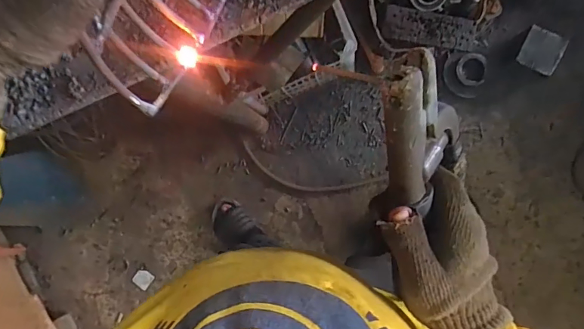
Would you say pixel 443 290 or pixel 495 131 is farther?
pixel 495 131

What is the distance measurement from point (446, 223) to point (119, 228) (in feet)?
3.852

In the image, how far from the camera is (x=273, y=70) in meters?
1.064

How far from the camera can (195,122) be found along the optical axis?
1267 mm

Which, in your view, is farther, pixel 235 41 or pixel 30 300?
pixel 30 300

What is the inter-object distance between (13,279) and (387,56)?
3.695 ft

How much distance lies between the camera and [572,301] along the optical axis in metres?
1.158

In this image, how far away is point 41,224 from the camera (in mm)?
1308

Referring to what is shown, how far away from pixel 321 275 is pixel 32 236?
50.31 inches

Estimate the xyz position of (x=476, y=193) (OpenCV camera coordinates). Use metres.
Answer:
(0.514, 0.082, 1.196)

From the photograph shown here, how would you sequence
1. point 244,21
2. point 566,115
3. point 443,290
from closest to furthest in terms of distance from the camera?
point 443,290 < point 244,21 < point 566,115

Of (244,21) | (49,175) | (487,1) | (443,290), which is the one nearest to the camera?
(443,290)

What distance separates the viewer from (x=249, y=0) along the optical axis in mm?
343

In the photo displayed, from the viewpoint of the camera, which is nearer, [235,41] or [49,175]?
[235,41]

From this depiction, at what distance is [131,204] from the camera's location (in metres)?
1.306

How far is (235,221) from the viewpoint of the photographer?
1.201 meters

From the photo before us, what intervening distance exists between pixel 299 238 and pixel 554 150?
28.80 inches

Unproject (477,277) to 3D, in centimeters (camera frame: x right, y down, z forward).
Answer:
(13.5, 8.2, 31.1)

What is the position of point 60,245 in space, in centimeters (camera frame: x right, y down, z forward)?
(-68.1, 23.9, 133.2)

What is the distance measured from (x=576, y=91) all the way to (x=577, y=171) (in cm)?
21.2

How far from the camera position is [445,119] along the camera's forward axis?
309mm

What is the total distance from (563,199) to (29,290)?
1464mm

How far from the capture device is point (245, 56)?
3.544ft
